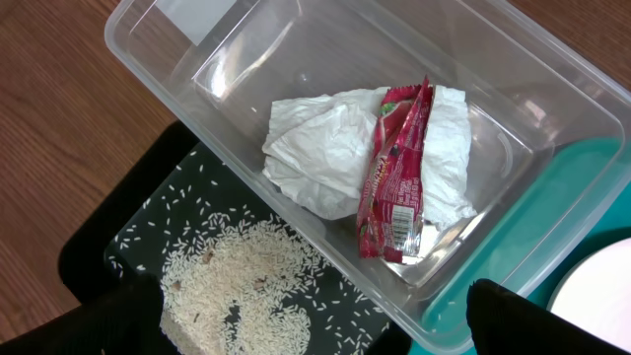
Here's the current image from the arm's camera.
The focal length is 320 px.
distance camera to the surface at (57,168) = 33 cm
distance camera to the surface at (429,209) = 25 cm
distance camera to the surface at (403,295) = 27 cm
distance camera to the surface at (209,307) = 30 cm
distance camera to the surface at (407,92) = 24 cm
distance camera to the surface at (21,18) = 35 cm
